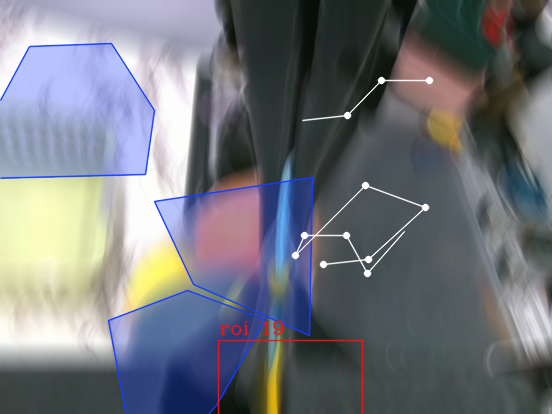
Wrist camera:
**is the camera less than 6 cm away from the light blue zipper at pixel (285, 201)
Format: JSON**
{"estimate": false}

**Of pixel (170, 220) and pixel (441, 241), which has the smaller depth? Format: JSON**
{"estimate": "pixel (170, 220)"}

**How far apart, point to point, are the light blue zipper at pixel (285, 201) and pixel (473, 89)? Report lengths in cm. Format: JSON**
{"estimate_cm": 88.8}

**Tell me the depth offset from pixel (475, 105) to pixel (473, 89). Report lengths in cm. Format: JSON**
{"estimate_cm": -151.8}

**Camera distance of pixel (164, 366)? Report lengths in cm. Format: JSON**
{"estimate_cm": 3.8}

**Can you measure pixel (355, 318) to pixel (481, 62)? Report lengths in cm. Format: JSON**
{"estimate_cm": 66.3}

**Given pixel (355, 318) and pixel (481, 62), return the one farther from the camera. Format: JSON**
{"estimate": "pixel (481, 62)"}

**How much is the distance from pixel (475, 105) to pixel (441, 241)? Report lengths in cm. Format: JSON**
{"estimate_cm": 202.5}

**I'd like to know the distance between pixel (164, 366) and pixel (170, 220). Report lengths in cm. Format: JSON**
{"estimate_cm": 54.5}

